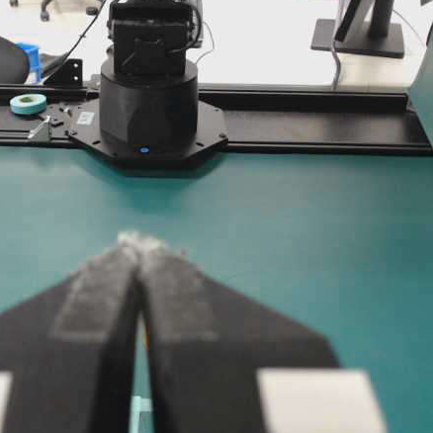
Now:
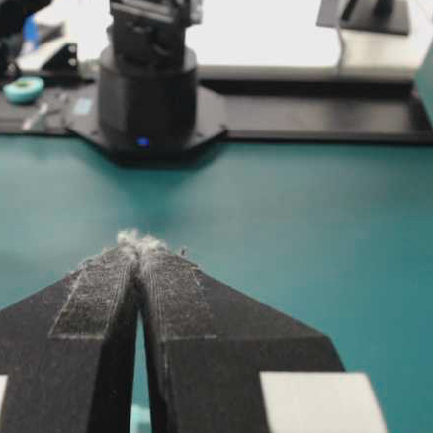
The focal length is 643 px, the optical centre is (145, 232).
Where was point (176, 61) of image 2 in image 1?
[177, 70]
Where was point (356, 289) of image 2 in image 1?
[355, 286]
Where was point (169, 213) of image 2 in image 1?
[170, 216]
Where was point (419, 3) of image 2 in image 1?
[412, 27]
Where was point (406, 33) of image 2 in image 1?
[400, 56]
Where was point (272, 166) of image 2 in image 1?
[271, 175]
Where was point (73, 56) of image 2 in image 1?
[78, 72]
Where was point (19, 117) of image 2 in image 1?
[24, 129]
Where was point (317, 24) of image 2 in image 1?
[311, 47]
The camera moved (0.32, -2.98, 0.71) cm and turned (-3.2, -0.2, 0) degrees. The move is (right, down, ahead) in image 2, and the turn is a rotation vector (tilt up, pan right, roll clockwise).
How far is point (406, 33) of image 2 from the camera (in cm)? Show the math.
In image 1: (400, 56)
Lens distortion: small
Without the rotation = (400, 56) rotated by (3.2, 0.2, 0) degrees = (407, 16)
Disparity in y = 16 - 33 = -17 px
Pixels from centre = 16 - 232 = -216 px
Depth = (focal length * move down - pixels from centre * move ahead) / disparity = (643 * (-2.98) - (-216) * 0.71) / (-17) = (-1916.14 - (-153.36)) / (-17) = -1762.78 / (-17) = 103.7 cm
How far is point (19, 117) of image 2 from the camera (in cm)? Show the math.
In image 1: (24, 129)
Lens distortion: small
Without the rotation = (24, 129) rotated by (3.2, 0.2, 0) degrees = (25, 92)
Disparity in y = 92 - 117 = -25 px
Pixels from centre = 92 - 232 = -140 px
Depth = (focal length * move down - pixels from centre * move ahead) / disparity = (643 * (-2.98) - (-140) * 0.71) / (-25) = (-1916.14 - (-99.4)) / (-25) = -1816.74 / (-25) = 72.7 cm
